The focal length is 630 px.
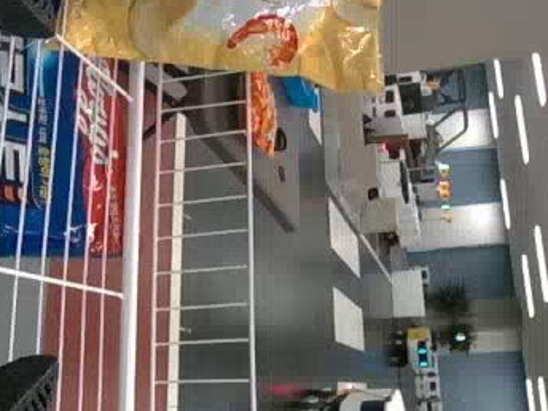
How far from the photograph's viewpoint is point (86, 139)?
483 mm

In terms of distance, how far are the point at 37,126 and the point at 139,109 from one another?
0.322ft

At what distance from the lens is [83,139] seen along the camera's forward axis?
1.581ft

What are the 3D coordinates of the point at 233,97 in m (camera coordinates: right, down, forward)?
(-0.084, -0.226, 1.320)

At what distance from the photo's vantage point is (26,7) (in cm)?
14.5

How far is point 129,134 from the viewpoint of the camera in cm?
51.9

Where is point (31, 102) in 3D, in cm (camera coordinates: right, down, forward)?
(-16.9, -7.2, 44.6)

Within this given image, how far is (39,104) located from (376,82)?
249 millimetres

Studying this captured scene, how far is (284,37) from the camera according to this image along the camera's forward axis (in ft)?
1.50

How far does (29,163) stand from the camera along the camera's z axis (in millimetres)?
441

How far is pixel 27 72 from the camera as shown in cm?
44.6

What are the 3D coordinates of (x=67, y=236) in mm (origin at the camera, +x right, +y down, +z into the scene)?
(-149, 22, 465)

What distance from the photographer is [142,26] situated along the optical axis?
442mm

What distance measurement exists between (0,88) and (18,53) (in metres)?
0.03

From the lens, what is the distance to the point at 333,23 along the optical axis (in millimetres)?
471

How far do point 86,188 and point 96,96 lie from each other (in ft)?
0.24
